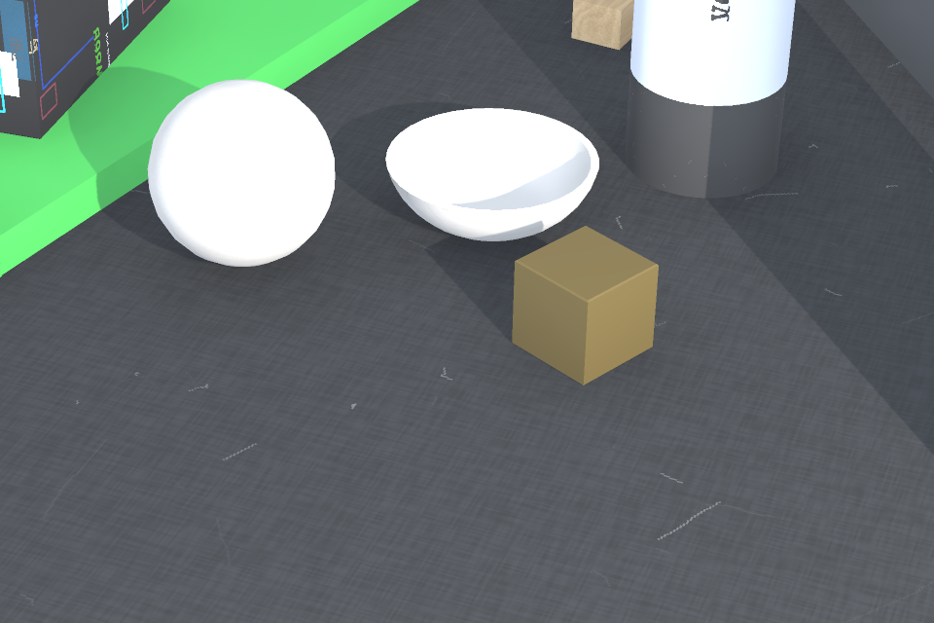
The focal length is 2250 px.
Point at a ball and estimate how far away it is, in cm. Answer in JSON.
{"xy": [241, 172], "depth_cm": 77.1}
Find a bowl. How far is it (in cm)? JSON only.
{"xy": [492, 171], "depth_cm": 86.3}
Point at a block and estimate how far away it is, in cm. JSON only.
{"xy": [584, 304], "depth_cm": 73.8}
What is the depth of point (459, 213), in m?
0.803
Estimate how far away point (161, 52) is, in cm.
91.9
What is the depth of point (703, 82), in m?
0.833
